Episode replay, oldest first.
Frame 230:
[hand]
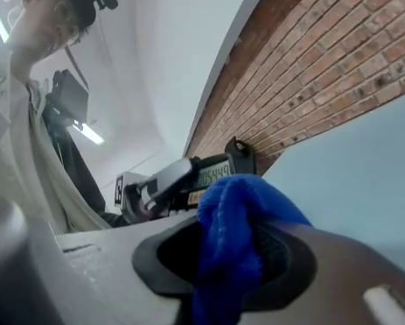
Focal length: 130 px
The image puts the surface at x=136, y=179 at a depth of 0.232 m.
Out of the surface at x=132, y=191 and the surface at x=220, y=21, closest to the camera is the surface at x=132, y=191.
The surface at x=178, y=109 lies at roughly 1.549 m from the camera.
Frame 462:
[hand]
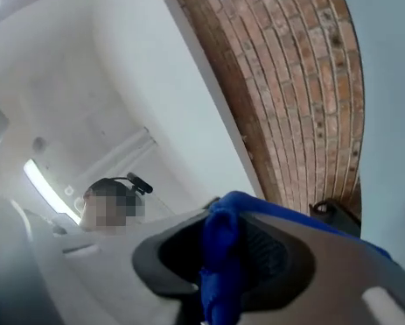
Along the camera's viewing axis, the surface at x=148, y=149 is 1.763 m out.
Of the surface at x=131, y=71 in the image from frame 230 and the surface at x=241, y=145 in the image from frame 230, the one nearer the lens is the surface at x=241, y=145 in the image from frame 230.
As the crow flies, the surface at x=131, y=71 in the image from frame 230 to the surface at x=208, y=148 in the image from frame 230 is 2.001 m.
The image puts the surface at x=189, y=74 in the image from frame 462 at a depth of 0.629 m.
